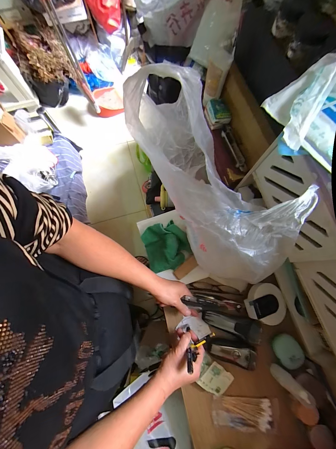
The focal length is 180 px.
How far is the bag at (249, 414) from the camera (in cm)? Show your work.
Opposite edges: (211, 411), (278, 414)
Actual size: about 15.9 cm
Size in the image = sqrt((278 - 211)^2 + (414 - 411)^2) = 67 px
Distance from the camera = focal length * actual size / size in the image = 180 * 15.9 / 67 = 42.7 cm
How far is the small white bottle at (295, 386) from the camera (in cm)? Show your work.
Opposite edges: (271, 364), (315, 407)
Actual size: about 13.7 cm
Size in the image = sqrt((315 - 271)^2 + (407 - 364)^2) = 62 px
Distance from the camera = focal length * actual size / size in the image = 180 * 13.7 / 62 = 39.8 cm
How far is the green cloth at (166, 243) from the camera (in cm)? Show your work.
Opposite edges: (159, 223), (173, 270)
Actual size: about 13.2 cm
Size in the image = sqrt((173 - 159)^2 + (270 - 223)^2) = 49 px
Distance from the camera = focal length * actual size / size in the image = 180 * 13.2 / 49 = 48.5 cm
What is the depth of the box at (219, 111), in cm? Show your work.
Opposite edges: (205, 111), (229, 111)
Actual size: about 6.9 cm
Size in the image = 229 - 205 = 24 px
Distance from the camera = focal length * actual size / size in the image = 180 * 6.9 / 24 = 51.8 cm
